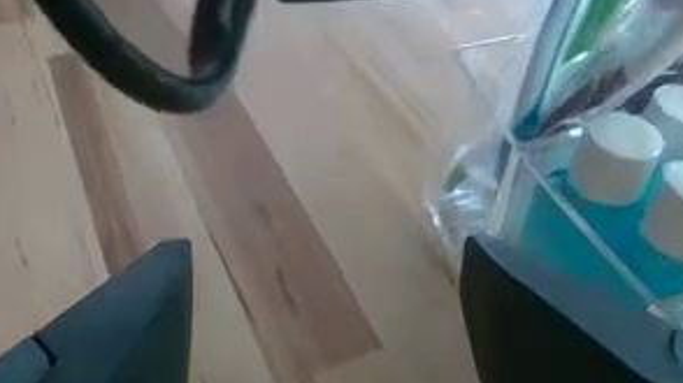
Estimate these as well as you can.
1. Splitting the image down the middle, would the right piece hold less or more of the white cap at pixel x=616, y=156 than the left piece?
more
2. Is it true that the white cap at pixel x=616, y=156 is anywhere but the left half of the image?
yes
